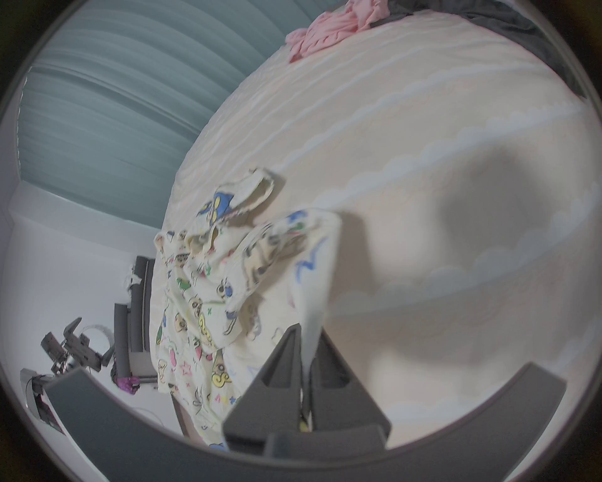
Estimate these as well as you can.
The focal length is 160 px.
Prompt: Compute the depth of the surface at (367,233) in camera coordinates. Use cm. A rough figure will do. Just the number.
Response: 10

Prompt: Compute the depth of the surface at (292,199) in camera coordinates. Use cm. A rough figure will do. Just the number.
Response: 15

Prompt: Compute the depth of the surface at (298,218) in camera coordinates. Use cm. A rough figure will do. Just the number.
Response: 9

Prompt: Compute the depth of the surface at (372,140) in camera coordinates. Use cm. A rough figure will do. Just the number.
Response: 11

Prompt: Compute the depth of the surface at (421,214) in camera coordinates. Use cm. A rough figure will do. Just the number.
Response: 8

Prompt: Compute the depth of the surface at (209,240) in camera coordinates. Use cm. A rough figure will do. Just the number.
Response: 17

